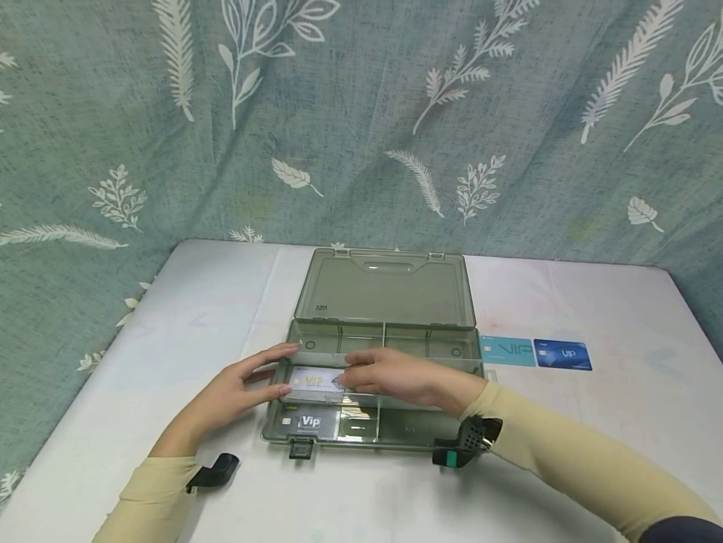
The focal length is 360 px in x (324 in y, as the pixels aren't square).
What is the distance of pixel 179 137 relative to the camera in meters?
0.558

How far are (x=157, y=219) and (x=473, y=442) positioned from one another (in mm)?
644

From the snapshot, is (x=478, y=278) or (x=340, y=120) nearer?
(x=340, y=120)

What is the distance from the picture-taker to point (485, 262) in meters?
0.723

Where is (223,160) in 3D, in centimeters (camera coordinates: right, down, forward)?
(-22.1, -19.7, 60.0)

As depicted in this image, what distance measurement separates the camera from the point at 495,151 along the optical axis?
0.563m

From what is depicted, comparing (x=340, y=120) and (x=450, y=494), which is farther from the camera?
(x=340, y=120)

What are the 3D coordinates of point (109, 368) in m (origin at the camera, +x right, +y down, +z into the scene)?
(-0.393, 0.168, 0.601)

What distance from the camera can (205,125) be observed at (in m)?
0.557

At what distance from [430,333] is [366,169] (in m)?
0.313

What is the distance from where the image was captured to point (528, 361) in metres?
0.576

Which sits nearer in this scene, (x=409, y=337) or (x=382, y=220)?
(x=409, y=337)

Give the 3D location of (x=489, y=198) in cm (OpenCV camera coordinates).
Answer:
(22.4, -14.2, 62.2)

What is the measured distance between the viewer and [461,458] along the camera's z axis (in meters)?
0.350

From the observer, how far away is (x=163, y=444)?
1.432 ft

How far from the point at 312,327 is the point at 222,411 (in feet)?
0.647

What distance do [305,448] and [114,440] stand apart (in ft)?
0.895

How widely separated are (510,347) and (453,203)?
0.295 m

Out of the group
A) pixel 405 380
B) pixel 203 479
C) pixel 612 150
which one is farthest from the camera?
pixel 612 150

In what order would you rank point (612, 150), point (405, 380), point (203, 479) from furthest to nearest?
point (612, 150)
point (203, 479)
point (405, 380)

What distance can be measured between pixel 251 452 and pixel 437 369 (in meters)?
0.293

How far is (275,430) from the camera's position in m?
0.516

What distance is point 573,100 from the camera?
0.490m
